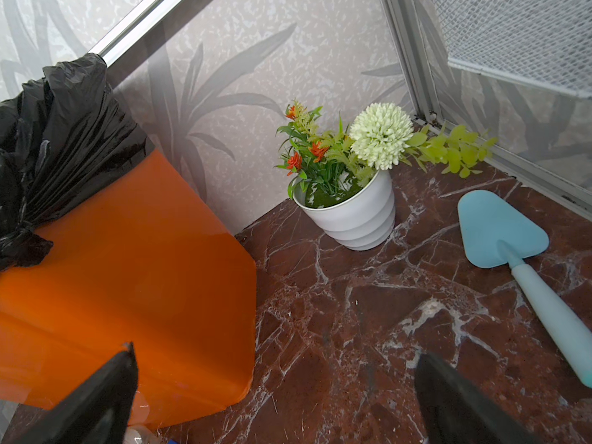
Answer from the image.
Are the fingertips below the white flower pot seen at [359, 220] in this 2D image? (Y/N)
Y.
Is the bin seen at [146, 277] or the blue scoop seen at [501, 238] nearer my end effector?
The bin.
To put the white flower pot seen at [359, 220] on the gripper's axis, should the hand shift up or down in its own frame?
Down.
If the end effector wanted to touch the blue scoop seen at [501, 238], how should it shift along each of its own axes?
26.0 cm right, 8.7 cm down, 20.1 cm forward.
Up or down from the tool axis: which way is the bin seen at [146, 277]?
Down.
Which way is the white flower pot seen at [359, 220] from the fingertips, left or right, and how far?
11.3 cm right.
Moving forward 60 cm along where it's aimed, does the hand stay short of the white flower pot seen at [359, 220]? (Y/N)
N.
